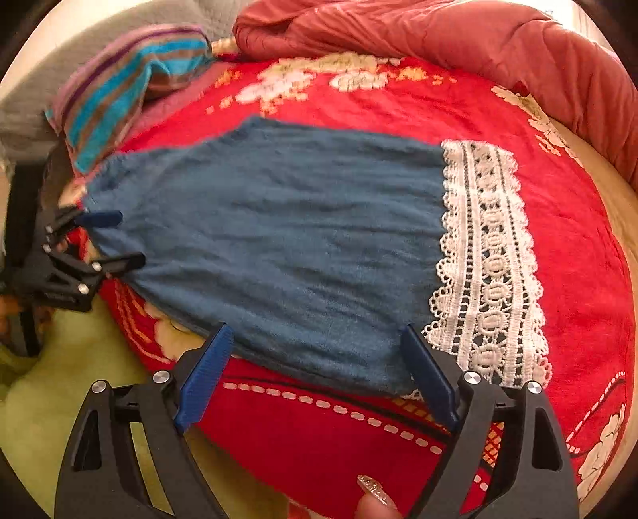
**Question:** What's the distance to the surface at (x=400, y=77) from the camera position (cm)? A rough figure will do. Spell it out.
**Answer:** Thirty-four centimetres.

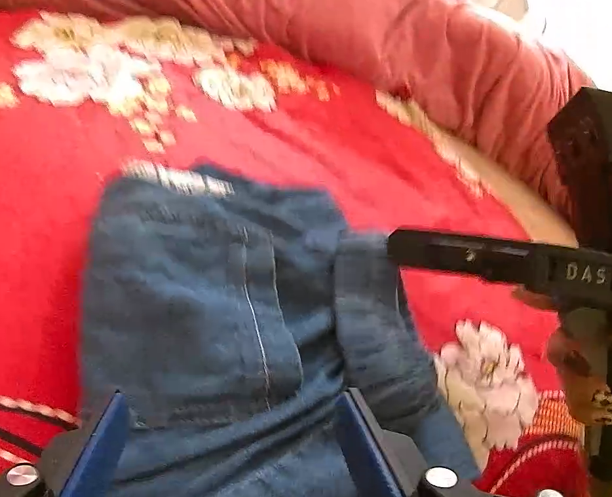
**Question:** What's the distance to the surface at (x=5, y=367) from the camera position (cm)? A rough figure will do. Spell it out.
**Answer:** Thirteen centimetres.

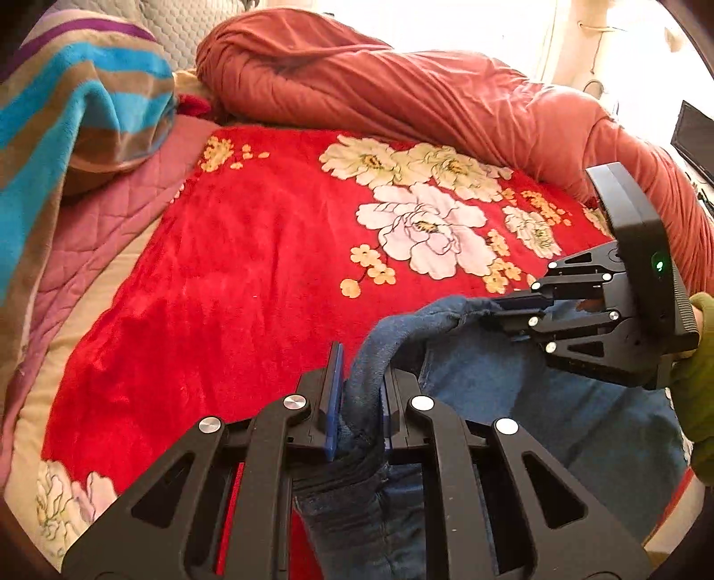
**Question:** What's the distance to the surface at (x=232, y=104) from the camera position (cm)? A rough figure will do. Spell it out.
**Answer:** Forty-two centimetres.

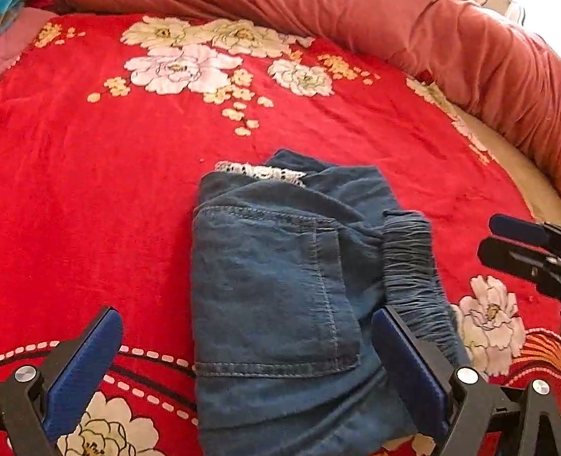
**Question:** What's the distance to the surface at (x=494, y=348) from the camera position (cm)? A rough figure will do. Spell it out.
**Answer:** Twenty-one centimetres.

